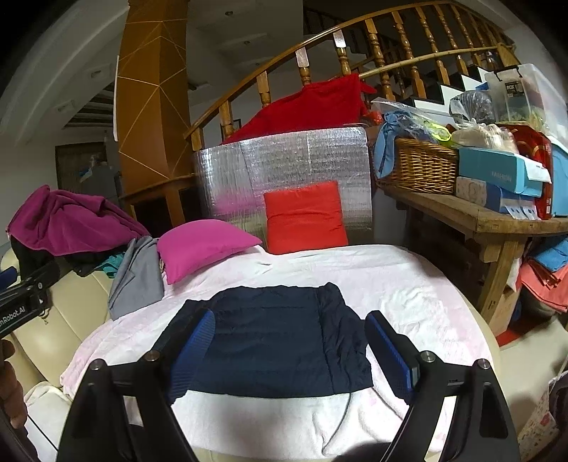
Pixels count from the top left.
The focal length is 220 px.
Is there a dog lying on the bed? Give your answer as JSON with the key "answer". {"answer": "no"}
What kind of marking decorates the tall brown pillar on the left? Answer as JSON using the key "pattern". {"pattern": "thin pale crisscrossing lines"}
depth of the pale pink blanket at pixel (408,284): Approximately 634 mm
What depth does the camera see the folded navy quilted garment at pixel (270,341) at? Approximately 442 mm
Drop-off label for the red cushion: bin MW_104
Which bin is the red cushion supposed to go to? The red cushion should go to bin MW_104.
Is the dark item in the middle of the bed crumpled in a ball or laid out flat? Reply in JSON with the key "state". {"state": "laid out flat"}
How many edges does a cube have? Twelve edges
